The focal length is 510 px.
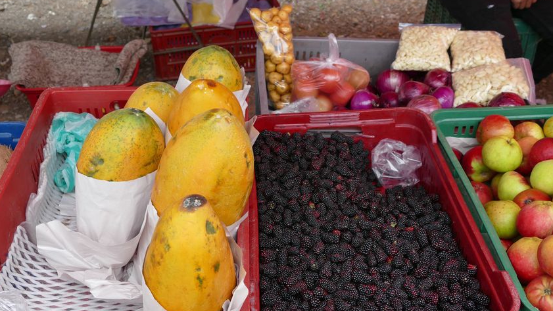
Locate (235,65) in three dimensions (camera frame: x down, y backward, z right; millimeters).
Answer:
(-321, -1810, -148)

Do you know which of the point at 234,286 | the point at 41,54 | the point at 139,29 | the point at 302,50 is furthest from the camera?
the point at 139,29

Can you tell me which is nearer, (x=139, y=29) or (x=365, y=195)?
(x=365, y=195)

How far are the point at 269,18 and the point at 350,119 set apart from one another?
861 mm

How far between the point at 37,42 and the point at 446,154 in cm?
311

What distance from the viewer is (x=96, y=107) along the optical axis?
218cm

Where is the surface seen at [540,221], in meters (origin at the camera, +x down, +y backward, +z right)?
(0.22, -1.74, 0.88)

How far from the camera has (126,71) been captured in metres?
3.54

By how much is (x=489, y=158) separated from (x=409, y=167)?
1.03 ft

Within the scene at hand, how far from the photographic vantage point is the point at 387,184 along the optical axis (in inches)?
84.8

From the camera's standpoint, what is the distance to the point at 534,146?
2.11 metres

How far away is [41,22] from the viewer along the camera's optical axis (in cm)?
500

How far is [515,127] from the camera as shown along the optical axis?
232cm

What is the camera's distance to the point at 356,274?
1.61 metres

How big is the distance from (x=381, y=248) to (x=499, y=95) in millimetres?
1303

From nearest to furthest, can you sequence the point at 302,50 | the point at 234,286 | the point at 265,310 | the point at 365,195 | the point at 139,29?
the point at 234,286, the point at 265,310, the point at 365,195, the point at 302,50, the point at 139,29

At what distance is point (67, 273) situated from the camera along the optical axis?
4.75 ft

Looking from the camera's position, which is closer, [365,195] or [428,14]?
[365,195]

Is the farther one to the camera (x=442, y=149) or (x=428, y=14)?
(x=428, y=14)

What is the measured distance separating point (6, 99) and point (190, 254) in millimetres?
3507

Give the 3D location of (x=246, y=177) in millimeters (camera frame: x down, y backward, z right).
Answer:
(58, -1317, -77)

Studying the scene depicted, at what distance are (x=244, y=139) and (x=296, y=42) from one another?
1833 mm

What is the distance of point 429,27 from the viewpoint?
9.66ft
